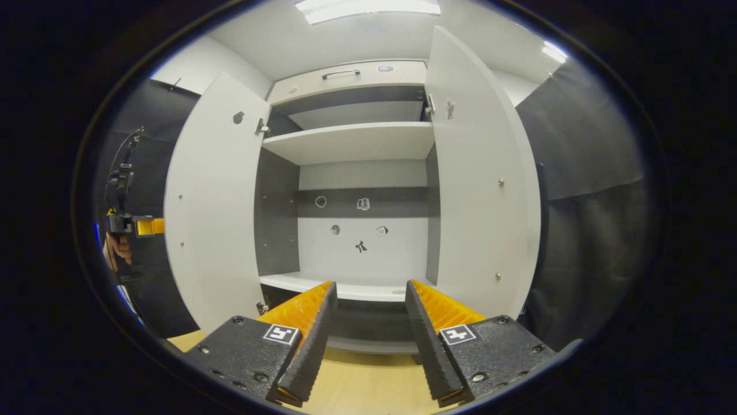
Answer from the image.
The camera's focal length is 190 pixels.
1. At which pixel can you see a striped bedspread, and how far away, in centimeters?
not found
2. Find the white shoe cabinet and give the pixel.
(357, 144)
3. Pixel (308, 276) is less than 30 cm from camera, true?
no
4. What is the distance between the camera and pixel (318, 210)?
72.0 cm
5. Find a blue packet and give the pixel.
not visible
